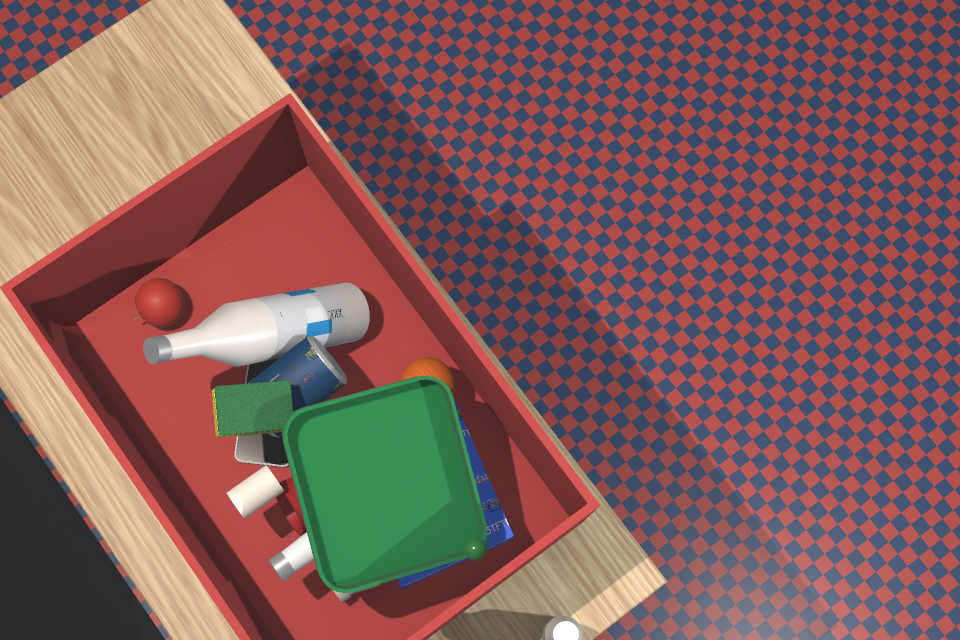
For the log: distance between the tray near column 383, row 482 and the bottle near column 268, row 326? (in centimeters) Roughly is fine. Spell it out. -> Twenty-three centimetres.
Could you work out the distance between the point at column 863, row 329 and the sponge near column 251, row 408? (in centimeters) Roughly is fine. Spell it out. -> One hundred fifty-five centimetres.
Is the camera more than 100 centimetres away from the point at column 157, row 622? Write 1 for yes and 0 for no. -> 1
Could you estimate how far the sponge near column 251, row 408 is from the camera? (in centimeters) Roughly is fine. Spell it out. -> One hundred fifty-seven centimetres.
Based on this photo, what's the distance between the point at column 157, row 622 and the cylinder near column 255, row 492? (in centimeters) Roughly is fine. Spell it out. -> One hundred twelve centimetres.
